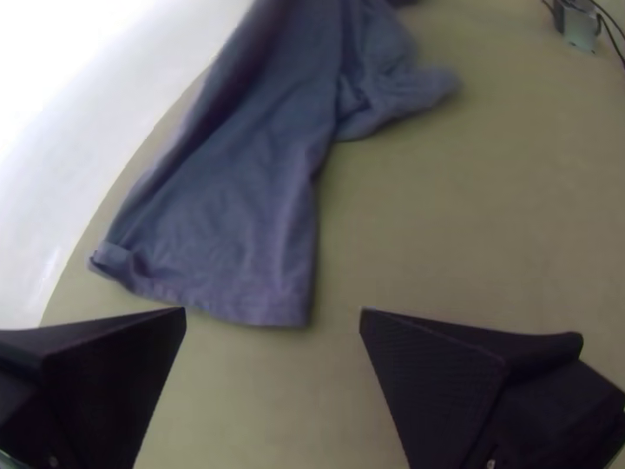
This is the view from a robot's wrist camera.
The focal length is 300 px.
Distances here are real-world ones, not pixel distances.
distance from the spot at pixel (209, 406) to the spot at pixel (49, 132) is roughly 52.9 cm
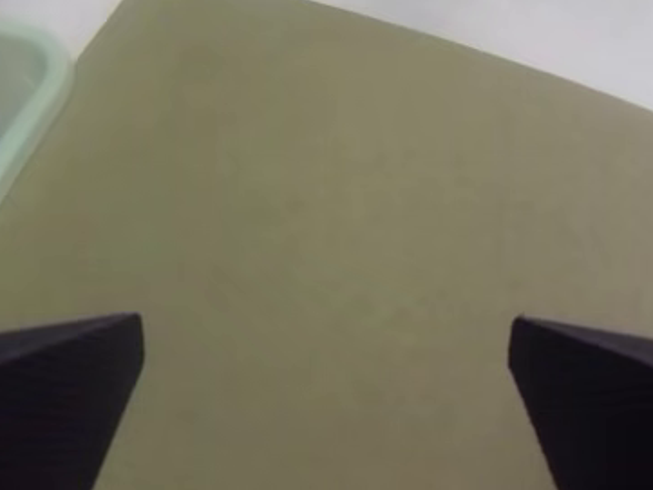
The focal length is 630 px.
distance from the spot at pixel (397, 402) to the spot at pixel (20, 55) is roughly 35.6 cm
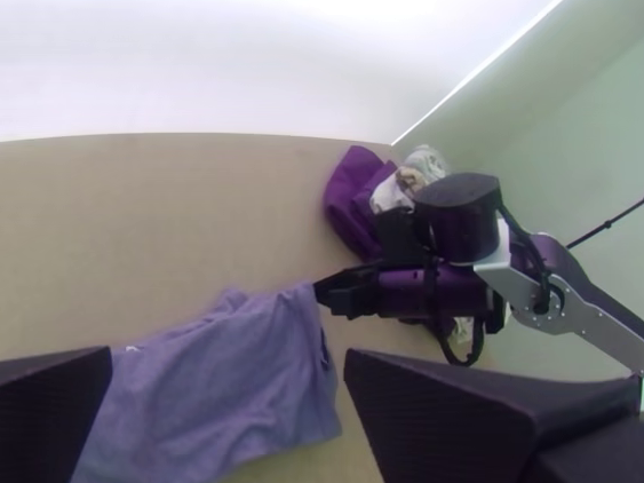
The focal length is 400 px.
distance from the spot at pixel (434, 465) to the spot at pixel (452, 96) is roughly 117.2 cm
